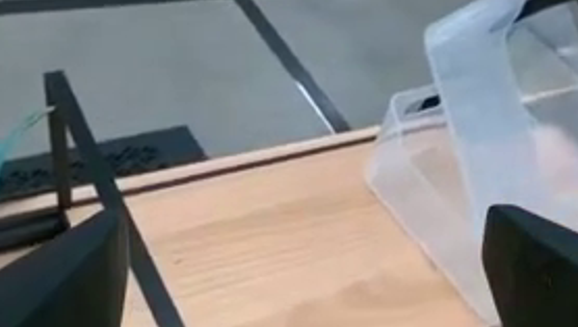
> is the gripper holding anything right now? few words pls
Nothing visible between the jaws.
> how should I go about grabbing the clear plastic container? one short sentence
Pinch one of its thin walls gently so the plastic doesn't flex or slip.
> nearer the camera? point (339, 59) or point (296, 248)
point (296, 248)
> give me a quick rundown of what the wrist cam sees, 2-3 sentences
A light wood surface fills the lower part of the view, with a translucent plastic container on the right and a black frame-like piece on the left. Beyond the wood's edge is a grey surface crossed by a dark strip. Dark gripper fingers show at the lower left and lower right.
